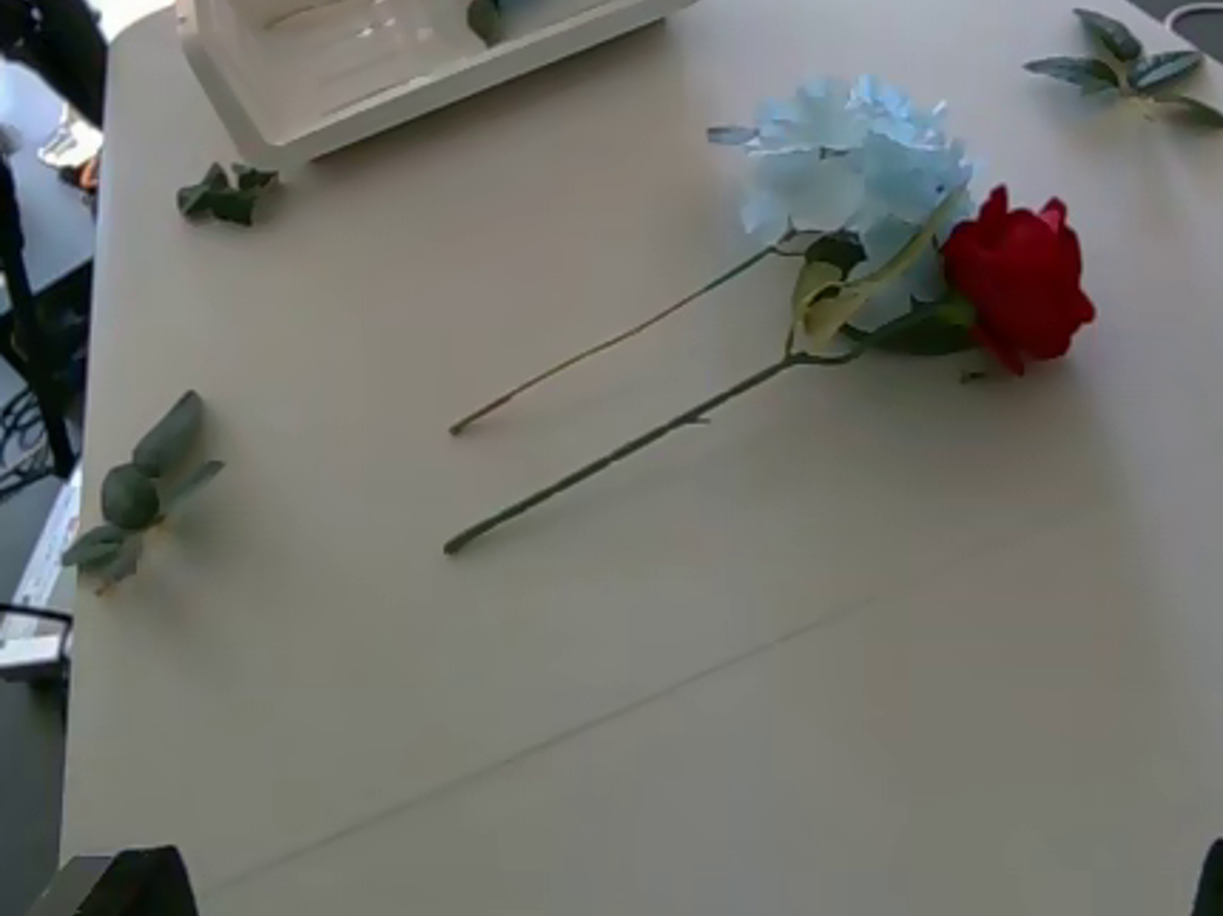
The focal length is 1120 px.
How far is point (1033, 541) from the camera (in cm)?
49.1
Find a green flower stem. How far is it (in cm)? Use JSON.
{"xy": [695, 416], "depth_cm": 57.6}
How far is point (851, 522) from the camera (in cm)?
51.7
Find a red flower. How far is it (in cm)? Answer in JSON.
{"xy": [1025, 283], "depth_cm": 51.9}
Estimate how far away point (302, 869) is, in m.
0.457
